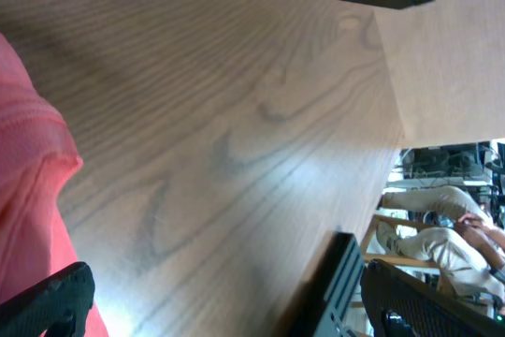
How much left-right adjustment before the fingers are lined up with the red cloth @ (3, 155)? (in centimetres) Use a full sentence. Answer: The left/right gap between the gripper fingers and the red cloth @ (3, 155) measures 9.4 centimetres left.
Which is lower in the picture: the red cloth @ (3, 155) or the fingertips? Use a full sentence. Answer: The fingertips are lower in the picture.
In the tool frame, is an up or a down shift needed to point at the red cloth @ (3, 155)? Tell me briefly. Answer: Move up.
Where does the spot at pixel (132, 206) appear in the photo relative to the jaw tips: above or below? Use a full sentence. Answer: In the photo, the spot at pixel (132, 206) is above the jaw tips.
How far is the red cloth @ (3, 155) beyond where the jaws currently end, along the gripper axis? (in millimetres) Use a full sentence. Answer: Moving straight along its axis, the tool tip reaches the level of the red cloth @ (3, 155) after 45 millimetres.
